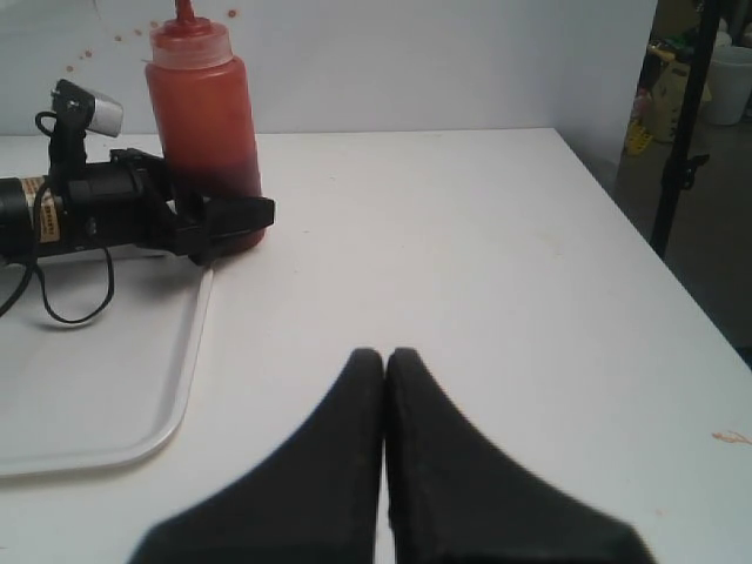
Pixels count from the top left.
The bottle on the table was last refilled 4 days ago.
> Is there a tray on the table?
Yes, there is a tray on the left side of the table.
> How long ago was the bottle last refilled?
It was last refilled 4 days ago.
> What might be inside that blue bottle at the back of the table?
The bottle is red, not blue.
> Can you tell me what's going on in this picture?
A white table holds a pale tray and a red bottle, with a black mechanical device in front of the bottle and a dark gripper-like shape at the bottom edge.
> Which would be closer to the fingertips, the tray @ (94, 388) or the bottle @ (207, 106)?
I'd say the tray.
